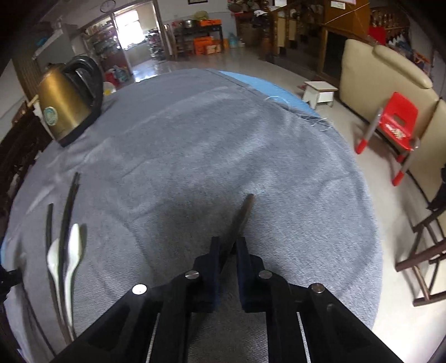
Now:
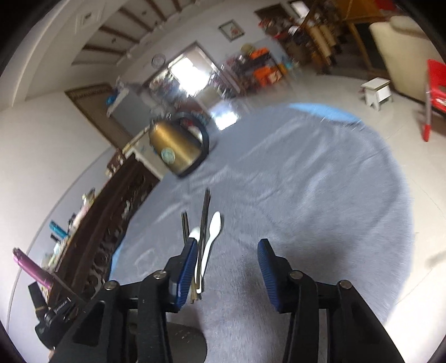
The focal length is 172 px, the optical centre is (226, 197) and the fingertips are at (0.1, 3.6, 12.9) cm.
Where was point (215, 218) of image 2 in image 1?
[74, 233]
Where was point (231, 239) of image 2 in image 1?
[95, 277]
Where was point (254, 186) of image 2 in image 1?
[133, 182]
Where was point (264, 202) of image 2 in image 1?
[143, 220]
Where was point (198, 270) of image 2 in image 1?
[63, 314]
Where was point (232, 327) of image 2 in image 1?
out of view
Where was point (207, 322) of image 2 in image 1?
out of view
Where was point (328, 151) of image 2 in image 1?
[268, 147]
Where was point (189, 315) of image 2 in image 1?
out of view
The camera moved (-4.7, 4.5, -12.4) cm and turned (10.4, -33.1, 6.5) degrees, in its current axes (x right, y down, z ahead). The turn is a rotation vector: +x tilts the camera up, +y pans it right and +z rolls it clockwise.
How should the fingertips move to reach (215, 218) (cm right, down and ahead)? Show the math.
In image 1: (74, 233)
Lens distortion: too large to triangulate
Depth ≈ 31.3 cm
Right of the camera ≈ -2.0 cm
Down from the camera ≈ 4.0 cm
From the fingertips = (right, down, depth) - fingertips = (-2.0, 4.0, 31.3) - (0.1, 3.6, 12.9) = (-2.1, 0.4, 18.4) cm
Between the fingers? no
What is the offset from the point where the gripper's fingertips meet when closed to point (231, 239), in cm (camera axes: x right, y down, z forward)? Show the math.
In image 1: (95, 277)
Lens distortion: too large to triangulate
Depth ≈ 27.5 cm
Right of the camera ≈ 0.9 cm
Down from the camera ≈ 6.9 cm
From the fingertips = (right, down, depth) - fingertips = (0.9, 6.9, 27.5) - (0.1, 3.6, 12.9) = (0.8, 3.3, 14.6) cm
Between the fingers? no
